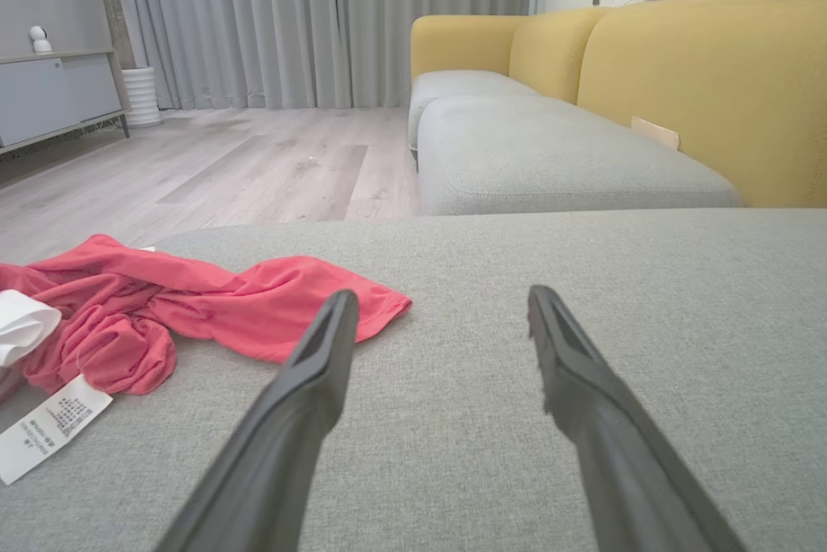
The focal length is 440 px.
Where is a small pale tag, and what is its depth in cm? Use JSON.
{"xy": [43, 431], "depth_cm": 22.8}
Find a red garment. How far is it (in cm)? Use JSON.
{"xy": [127, 294], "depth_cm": 31.0}
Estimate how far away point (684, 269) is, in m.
0.388
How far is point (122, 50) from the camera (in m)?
2.837
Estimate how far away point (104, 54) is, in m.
2.419
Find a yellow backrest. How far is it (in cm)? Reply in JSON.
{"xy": [822, 84], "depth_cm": 67.1}
